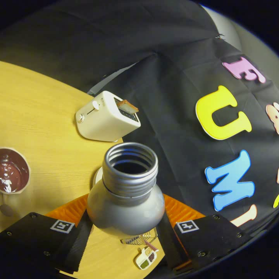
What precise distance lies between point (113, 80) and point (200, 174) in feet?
3.169

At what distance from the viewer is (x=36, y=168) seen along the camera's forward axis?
0.213m

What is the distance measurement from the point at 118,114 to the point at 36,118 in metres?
0.255

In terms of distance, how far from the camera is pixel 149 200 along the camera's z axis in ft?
0.275

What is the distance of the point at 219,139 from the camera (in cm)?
56.0

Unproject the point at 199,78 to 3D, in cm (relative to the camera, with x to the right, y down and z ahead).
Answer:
(37.4, -42.6, 62.8)

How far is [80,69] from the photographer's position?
699 millimetres

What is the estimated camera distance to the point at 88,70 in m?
0.747

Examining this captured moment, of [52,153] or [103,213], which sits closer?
[103,213]

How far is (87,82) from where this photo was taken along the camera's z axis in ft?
2.830

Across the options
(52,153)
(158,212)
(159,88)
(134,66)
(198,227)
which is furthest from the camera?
(134,66)

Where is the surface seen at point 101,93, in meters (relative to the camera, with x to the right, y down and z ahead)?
(-0.118, -0.172, 0.371)

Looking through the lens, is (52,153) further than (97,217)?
Yes

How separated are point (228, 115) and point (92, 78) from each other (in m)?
0.972

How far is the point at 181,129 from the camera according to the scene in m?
0.643

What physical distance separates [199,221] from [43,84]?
2.112 ft

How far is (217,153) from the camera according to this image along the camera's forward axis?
55.9cm

